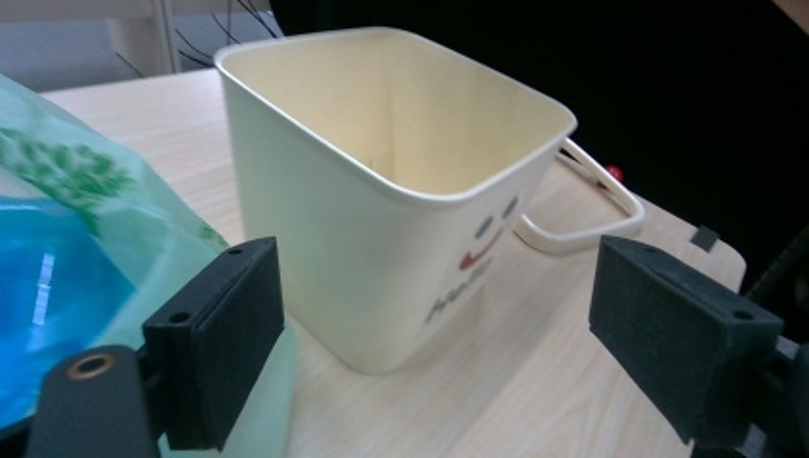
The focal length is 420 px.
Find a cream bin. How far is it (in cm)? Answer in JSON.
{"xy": [401, 191], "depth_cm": 15.2}
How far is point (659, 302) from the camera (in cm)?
7.6
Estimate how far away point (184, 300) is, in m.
0.07
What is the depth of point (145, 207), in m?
0.16
